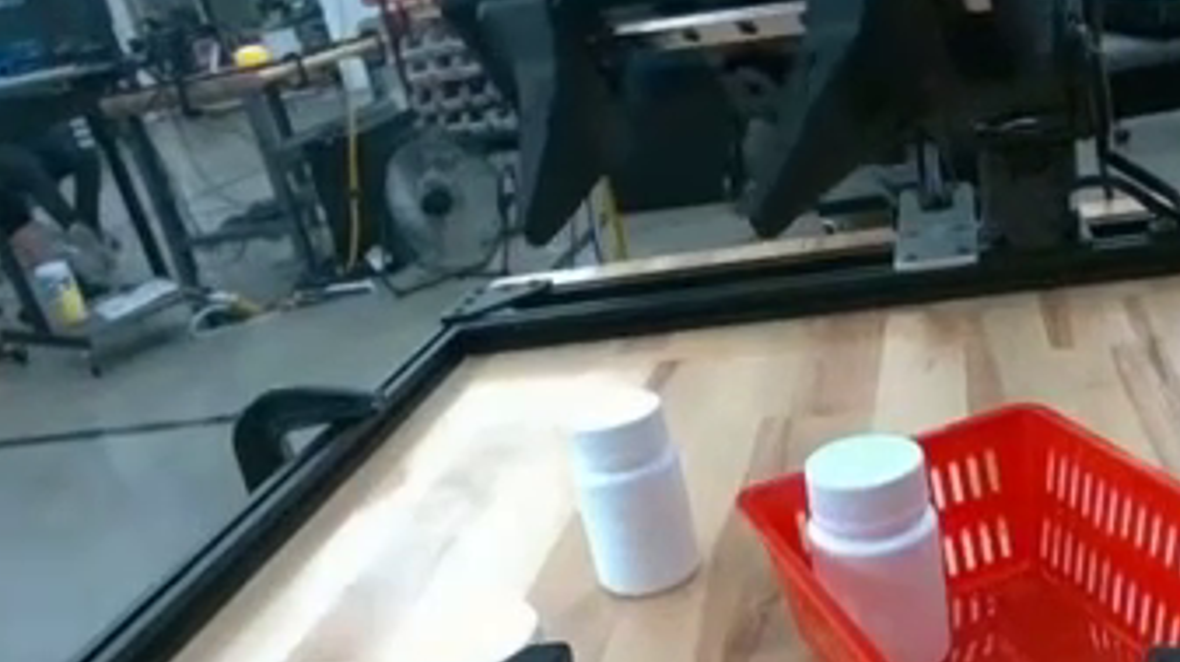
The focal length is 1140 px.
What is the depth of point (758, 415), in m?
0.571
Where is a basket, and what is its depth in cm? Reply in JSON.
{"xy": [1104, 562], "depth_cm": 36.1}
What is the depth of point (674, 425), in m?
0.574
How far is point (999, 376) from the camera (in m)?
0.561
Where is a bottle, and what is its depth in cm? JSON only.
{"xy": [870, 534], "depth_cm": 32.9}
